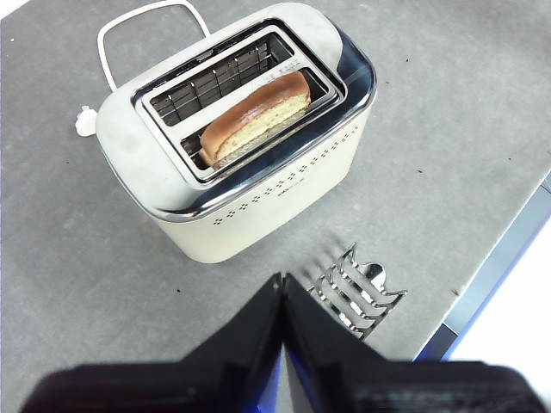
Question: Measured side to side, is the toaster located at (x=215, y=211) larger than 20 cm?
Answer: yes

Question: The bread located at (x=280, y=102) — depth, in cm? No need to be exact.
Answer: 31 cm

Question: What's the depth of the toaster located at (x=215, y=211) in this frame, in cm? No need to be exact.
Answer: 33 cm

